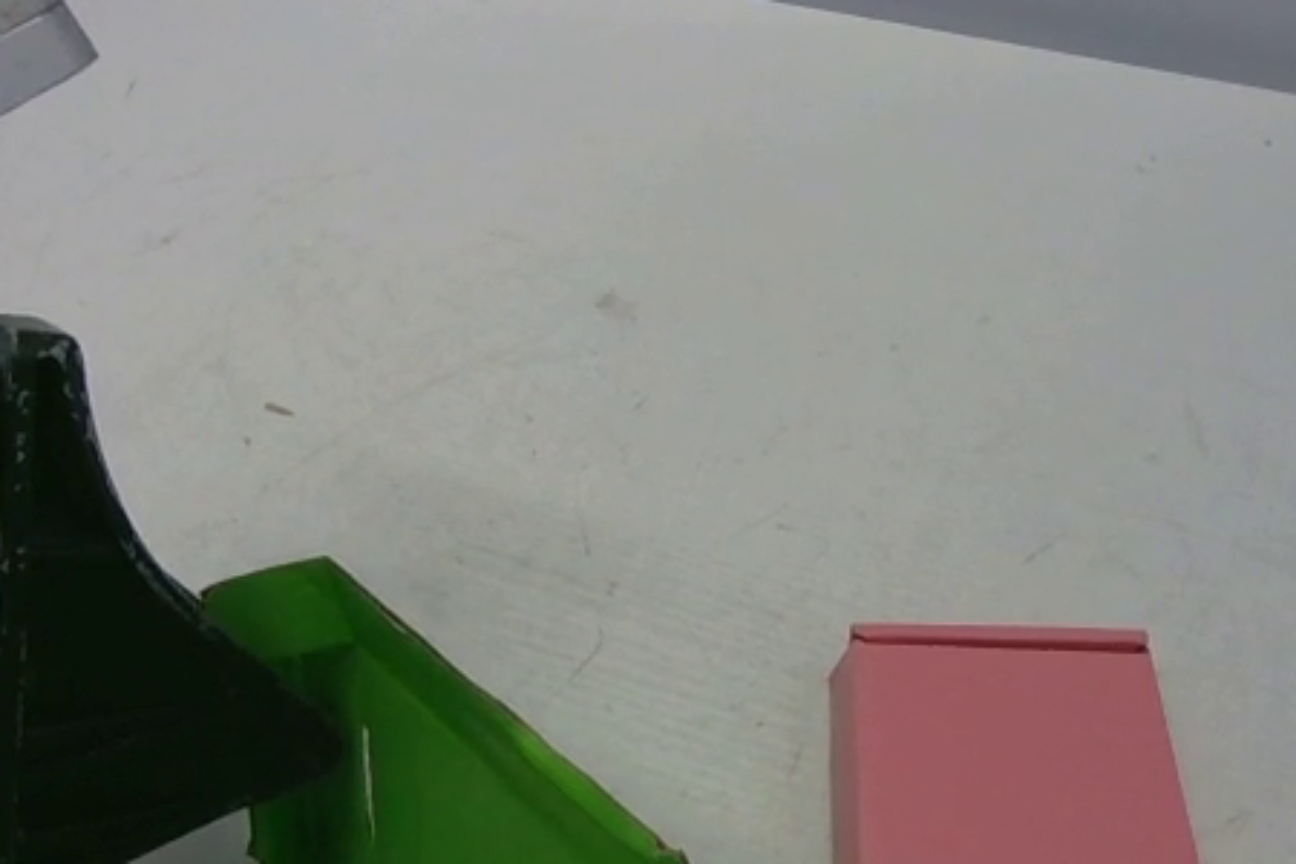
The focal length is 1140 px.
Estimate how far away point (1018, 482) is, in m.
0.338
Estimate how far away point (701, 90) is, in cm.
44.7
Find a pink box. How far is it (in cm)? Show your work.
Position in the image: (1012, 839)
Endpoints: (833, 826), (1181, 799)
Size in the image = √((1181 − 833)² + (826 − 799)²) = 349 px
Physical size ≈ 7.8 cm
Distance from the camera = focal length × physical size / size in the image = 1140 × 7.8 / 349 = 25.5 cm
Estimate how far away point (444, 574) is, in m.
0.322
